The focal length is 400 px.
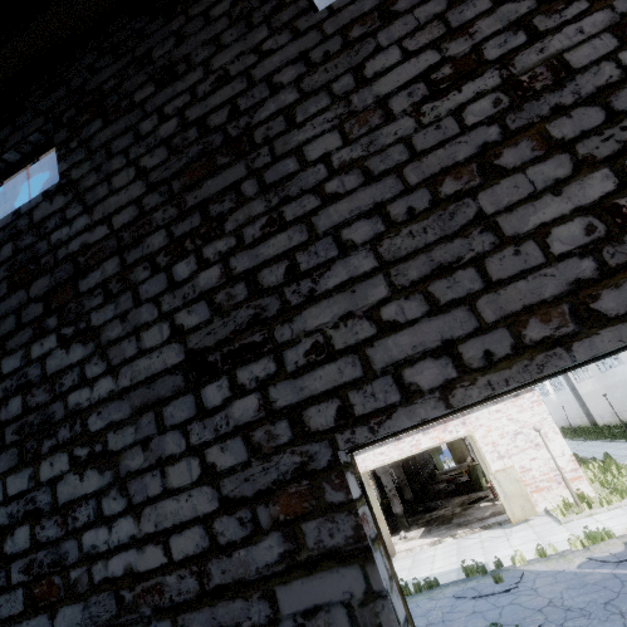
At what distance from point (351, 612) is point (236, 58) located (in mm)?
5202

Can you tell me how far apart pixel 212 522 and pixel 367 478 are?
61.9 feet

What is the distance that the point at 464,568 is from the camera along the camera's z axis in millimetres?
13056

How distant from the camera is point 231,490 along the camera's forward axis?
3.10 m

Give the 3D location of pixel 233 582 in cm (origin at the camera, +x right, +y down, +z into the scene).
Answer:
(-59, 198, 290)

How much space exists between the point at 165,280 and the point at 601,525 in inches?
643

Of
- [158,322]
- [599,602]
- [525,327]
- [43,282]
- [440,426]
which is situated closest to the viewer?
[525,327]

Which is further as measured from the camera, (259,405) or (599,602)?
(599,602)

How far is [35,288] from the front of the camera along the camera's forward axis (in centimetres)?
449

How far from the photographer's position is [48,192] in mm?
4892

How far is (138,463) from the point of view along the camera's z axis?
3436 mm

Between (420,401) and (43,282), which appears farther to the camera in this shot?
(43,282)

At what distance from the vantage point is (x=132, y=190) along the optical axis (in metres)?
4.40

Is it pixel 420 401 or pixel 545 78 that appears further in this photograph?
pixel 545 78

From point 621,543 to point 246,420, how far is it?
13515 millimetres

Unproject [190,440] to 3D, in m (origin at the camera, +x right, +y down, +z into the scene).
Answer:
(-1.04, 1.07, 3.34)

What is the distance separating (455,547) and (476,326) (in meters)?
18.0

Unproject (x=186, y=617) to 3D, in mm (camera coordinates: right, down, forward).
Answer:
(-952, 2276, 2942)

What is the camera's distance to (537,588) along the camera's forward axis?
10476mm

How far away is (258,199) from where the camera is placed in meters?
3.80

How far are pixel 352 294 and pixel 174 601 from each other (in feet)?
8.96

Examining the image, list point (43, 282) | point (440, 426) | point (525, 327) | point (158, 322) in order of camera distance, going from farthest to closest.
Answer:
point (440, 426) > point (43, 282) > point (158, 322) > point (525, 327)

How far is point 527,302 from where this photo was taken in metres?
2.80
